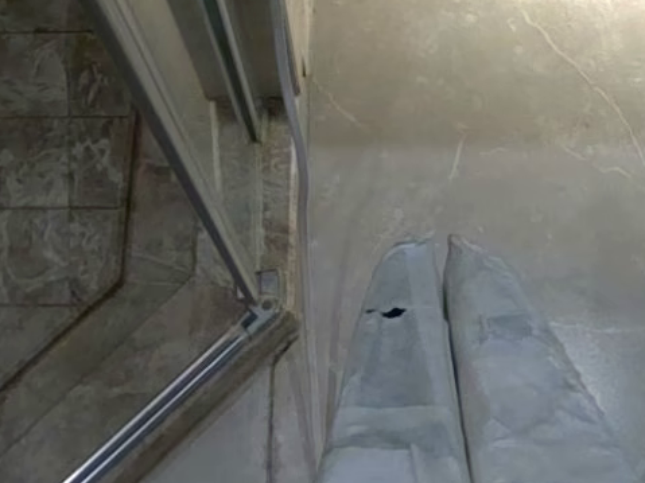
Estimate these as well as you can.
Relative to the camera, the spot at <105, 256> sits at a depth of 68.9 cm.
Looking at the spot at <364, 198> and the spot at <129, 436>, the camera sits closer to the spot at <129, 436>.
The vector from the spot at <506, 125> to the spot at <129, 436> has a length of 39.0 cm.
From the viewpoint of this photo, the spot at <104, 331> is 66.4 cm away.
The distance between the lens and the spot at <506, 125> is 73.3 cm.
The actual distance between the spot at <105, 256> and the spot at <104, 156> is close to 8.5 cm.
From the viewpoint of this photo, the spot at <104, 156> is 71.9 cm away.
